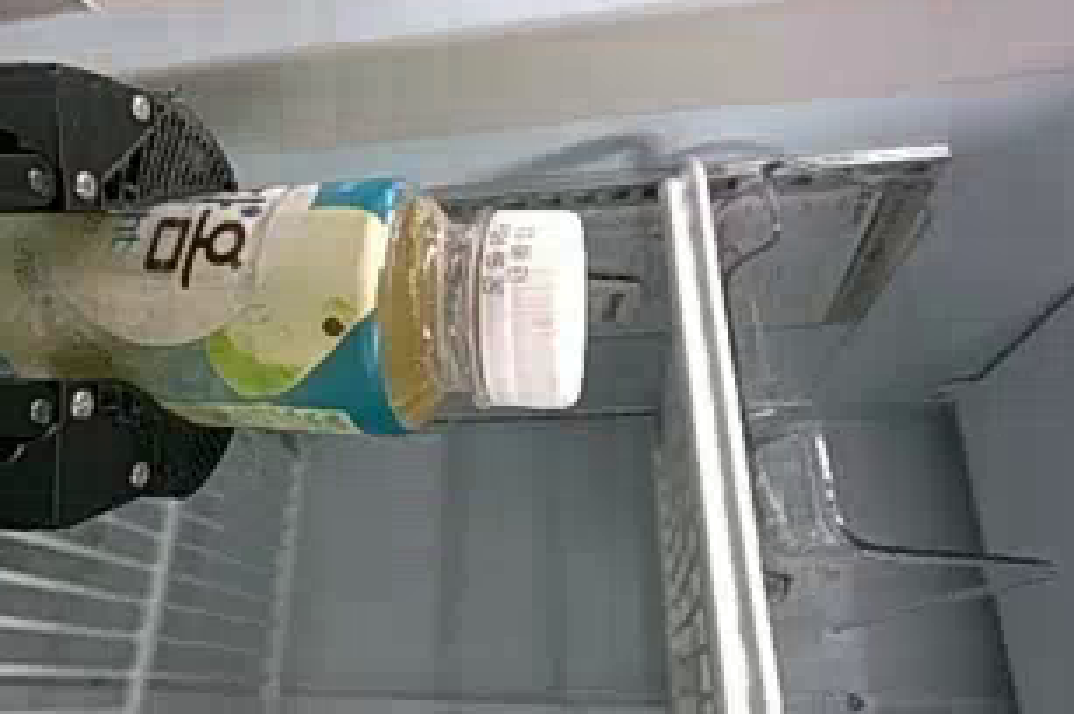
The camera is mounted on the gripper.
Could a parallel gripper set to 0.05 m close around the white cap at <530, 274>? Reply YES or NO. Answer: YES.
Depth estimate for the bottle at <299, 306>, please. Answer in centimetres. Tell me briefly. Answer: The depth of the bottle at <299, 306> is 13.2 cm.
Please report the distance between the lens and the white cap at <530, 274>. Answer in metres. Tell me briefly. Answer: The white cap at <530, 274> sits 0.136 m from the camera.
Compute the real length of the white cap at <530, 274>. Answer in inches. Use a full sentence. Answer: Along its longest axis, the white cap at <530, 274> measures 1.4 in.
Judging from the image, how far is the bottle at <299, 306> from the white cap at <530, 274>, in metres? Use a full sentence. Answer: The direct distance between the bottle at <299, 306> and the white cap at <530, 274> works out to 0.041 m.
